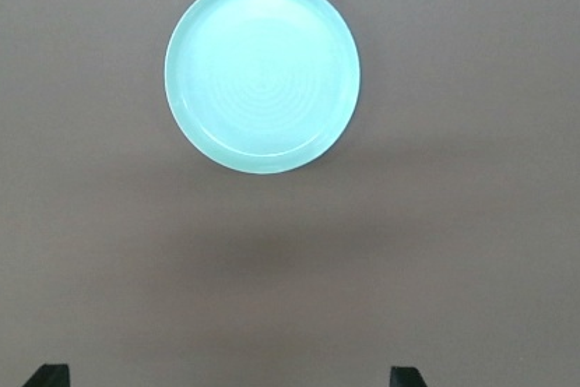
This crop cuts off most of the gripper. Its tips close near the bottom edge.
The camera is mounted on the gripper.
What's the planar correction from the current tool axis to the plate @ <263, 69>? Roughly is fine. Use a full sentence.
Aligning the claw with the plate @ <263, 69> in the gripper frame takes 1 centimeter to the right and 13 centimeters up.
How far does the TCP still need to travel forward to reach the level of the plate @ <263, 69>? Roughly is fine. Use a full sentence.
Along where the gripper points, the separation between its tips and the plate @ <263, 69> is 37 centimeters.
